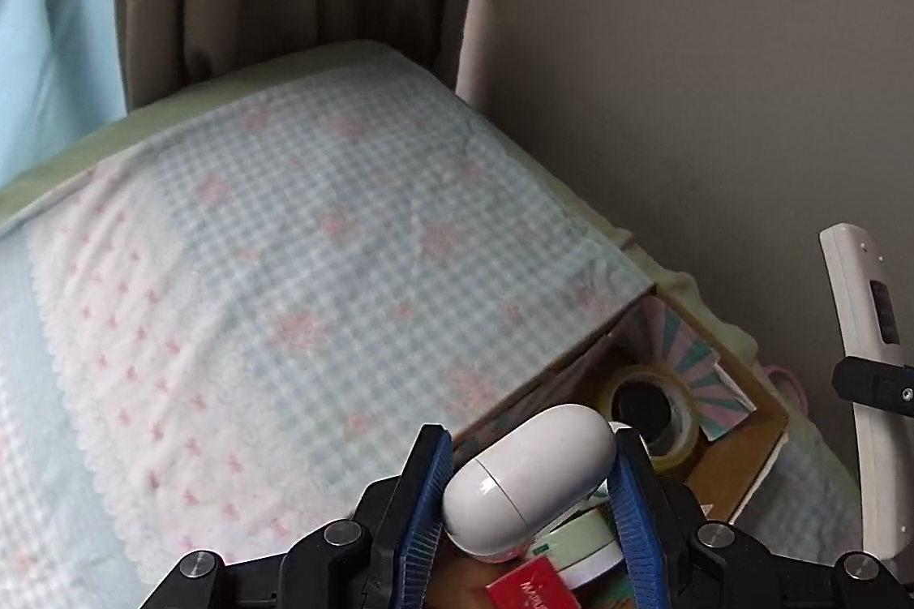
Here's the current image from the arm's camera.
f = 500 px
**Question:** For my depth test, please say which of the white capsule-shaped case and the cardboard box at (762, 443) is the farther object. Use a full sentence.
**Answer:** Depth comparison of the white capsule-shaped case and the cardboard box at (762, 443): the farther is the cardboard box.

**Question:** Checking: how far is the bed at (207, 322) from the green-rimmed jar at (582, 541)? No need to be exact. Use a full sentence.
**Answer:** The distance of the bed from the green-rimmed jar is about 358 mm.

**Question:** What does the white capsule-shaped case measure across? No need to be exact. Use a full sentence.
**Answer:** The real-world width of the white capsule-shaped case is close to 23 mm.

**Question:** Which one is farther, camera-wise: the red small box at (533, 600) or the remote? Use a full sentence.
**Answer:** Between the remote and the red small box at (533, 600), the one that lies farther from the camera is the red small box.

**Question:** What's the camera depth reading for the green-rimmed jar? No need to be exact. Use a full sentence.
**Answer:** The z-distance from the camera to the green-rimmed jar is 314 mm.

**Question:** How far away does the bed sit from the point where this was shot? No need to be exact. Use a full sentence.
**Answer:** The camera is separated from the bed by 375 mm.

